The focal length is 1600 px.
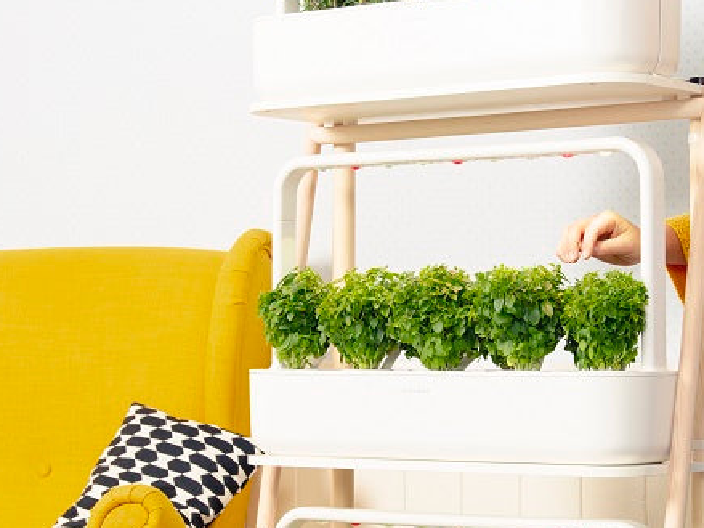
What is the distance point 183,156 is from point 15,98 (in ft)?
1.37

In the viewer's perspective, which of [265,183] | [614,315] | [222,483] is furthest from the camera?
[265,183]

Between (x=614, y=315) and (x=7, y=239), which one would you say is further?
(x=7, y=239)

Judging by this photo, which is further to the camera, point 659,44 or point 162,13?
point 162,13

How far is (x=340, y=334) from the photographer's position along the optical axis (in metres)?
2.19

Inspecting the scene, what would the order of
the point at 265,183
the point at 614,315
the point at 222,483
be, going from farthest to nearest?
the point at 265,183, the point at 222,483, the point at 614,315

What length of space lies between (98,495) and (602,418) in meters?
0.89

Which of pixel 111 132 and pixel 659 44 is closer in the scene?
pixel 659 44

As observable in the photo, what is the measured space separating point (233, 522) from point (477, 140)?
71 cm

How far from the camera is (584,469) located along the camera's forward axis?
199 centimetres

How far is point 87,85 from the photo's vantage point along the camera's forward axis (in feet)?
10.1

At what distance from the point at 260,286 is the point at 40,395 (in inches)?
17.5

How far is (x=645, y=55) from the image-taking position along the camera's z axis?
2.05 meters

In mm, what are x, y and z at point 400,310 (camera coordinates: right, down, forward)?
(64, 61, 2118)

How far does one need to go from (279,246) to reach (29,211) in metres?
0.94

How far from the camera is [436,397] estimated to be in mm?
2077

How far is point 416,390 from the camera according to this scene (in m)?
2.09

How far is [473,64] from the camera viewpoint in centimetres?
212

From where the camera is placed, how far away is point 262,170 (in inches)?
114

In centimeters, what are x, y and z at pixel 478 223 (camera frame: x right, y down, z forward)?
(21, -7, 264)

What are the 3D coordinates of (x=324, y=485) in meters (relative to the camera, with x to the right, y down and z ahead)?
(-0.04, 0.37, 2.67)

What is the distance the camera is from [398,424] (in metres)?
2.10

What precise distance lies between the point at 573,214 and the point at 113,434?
2.77 ft
